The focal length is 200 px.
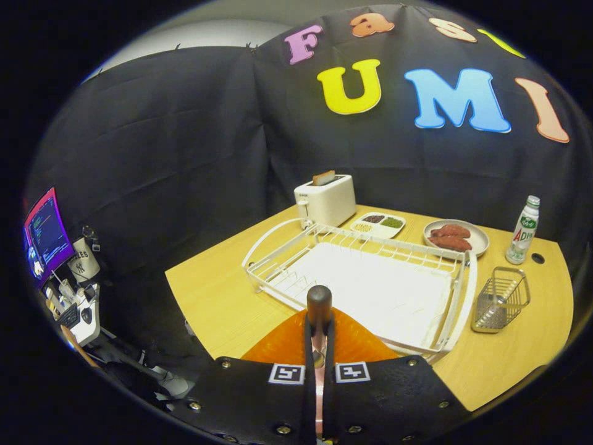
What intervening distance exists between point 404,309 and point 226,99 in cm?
128.3

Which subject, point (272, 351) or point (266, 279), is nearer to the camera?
point (272, 351)

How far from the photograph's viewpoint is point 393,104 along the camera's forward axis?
1.907ft

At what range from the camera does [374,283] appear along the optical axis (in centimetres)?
35.8

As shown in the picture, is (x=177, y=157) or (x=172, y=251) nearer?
(x=177, y=157)

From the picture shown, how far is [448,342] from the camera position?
0.125 meters

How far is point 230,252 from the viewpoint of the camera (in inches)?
24.54

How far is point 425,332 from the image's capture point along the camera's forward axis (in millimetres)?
215

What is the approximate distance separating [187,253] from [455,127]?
4.531ft

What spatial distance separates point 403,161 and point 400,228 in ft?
1.052

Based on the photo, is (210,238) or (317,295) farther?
(210,238)

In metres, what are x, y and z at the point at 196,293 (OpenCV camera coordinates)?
(-0.260, 0.200, 0.438)

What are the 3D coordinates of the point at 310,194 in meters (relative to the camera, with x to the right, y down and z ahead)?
(0.039, -0.094, 0.583)

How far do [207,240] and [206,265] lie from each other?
54.0 centimetres

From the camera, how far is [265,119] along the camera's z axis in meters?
1.034

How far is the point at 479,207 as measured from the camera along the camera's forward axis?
0.483 metres

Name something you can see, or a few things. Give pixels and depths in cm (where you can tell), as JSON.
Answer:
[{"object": "white toaster", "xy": [326, 199], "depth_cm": 59.2}, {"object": "white wire dish rack", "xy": [457, 296]}, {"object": "small metal mesh basket", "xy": [500, 300]}, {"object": "monitor", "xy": [46, 234]}, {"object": "spoon", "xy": [320, 301], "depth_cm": 9.8}, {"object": "plastic bottle", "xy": [522, 230]}]

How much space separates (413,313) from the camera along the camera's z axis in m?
0.261
